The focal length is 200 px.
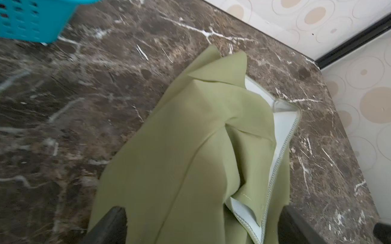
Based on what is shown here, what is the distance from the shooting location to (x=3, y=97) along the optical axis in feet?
0.644

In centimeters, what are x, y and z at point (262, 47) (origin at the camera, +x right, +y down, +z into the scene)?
(17.4, -18.2, 51.0)

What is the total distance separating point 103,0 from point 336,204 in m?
0.573

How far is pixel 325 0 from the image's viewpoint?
1.691 ft

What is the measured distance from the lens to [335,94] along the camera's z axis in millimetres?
703

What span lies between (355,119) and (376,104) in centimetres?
6.7

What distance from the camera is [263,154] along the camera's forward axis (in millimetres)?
307

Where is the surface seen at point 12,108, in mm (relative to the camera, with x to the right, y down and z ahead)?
(-175, -13, 198)

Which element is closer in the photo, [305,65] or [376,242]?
[376,242]

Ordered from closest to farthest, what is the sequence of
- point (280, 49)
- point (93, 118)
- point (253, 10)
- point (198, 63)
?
point (93, 118), point (198, 63), point (253, 10), point (280, 49)

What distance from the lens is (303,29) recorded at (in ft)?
1.975

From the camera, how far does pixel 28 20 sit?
185 millimetres

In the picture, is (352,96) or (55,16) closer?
(55,16)

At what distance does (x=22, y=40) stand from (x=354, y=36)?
0.856m

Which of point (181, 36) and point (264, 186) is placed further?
point (181, 36)

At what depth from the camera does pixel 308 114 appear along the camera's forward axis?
1.693 feet

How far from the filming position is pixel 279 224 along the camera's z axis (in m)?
0.097

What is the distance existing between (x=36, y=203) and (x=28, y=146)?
1.94 inches

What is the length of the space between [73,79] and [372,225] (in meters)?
0.679

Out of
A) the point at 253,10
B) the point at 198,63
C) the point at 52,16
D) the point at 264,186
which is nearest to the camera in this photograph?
the point at 52,16

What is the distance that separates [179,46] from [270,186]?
0.885 feet

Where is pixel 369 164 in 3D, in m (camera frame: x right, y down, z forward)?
(0.528, 0.120, 0.608)

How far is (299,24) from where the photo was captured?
0.585 metres
